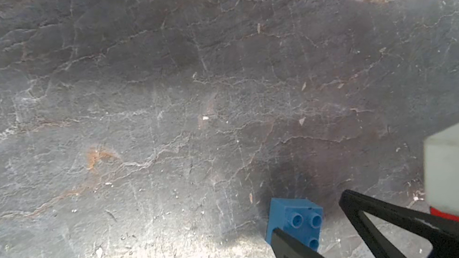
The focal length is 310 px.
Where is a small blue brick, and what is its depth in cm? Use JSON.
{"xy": [297, 216], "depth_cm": 21.8}
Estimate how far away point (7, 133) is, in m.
0.18
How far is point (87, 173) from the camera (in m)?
0.20
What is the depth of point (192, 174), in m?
0.22
